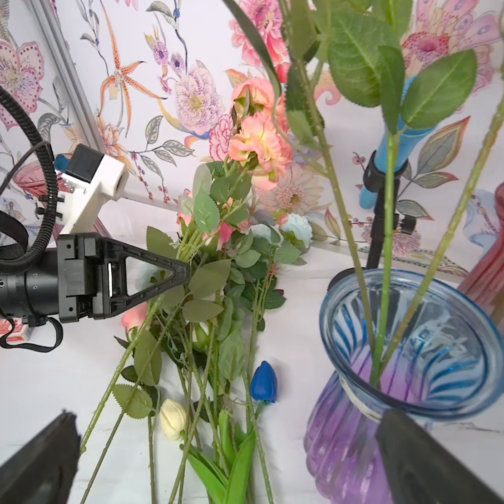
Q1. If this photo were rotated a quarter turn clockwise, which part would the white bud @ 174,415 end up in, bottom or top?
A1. top

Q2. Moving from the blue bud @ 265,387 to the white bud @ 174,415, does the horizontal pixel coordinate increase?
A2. no

